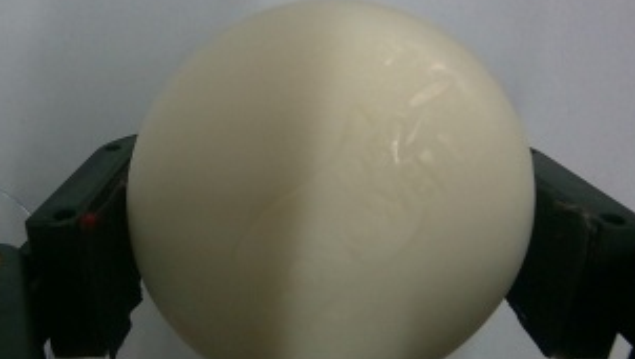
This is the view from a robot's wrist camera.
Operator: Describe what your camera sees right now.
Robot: A large, smooth, cream-coloured object fills most of the view, with shiny highlights on its upper right and a shadow over its left part. Dark gripper parts sit on either side of it. The background is a plain pale grey surface.
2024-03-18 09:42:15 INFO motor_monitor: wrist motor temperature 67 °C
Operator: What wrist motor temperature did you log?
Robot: 67 °C
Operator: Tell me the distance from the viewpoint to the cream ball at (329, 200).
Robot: 6.5 centimetres
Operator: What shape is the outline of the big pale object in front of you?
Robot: Round
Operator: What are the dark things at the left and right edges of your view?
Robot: Probably your gripper's fingers
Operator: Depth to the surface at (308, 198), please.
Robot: 6.5 centimetres
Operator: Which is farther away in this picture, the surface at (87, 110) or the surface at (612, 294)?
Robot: the surface at (87, 110)
